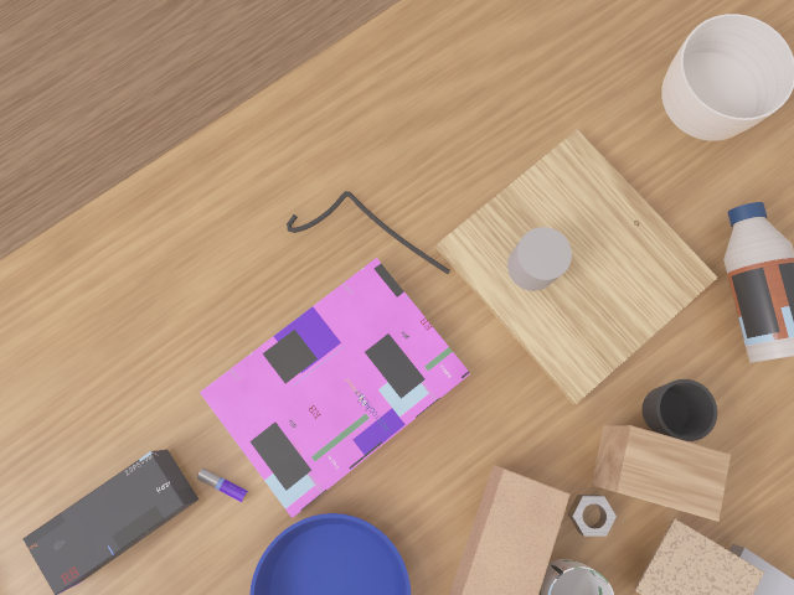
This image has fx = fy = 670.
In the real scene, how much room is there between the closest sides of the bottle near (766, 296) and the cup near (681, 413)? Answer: 5.5 centimeters.
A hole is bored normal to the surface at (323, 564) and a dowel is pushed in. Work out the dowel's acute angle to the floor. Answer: 90 degrees.
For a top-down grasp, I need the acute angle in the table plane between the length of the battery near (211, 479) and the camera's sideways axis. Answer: 27 degrees.
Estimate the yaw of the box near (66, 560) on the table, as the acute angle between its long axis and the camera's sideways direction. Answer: 35 degrees.
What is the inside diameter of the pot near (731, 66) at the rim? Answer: 10.0 centimeters.
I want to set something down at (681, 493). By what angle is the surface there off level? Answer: 0 degrees.
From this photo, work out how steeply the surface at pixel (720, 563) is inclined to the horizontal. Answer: 21 degrees.
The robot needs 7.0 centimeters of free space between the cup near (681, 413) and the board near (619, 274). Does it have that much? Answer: No.
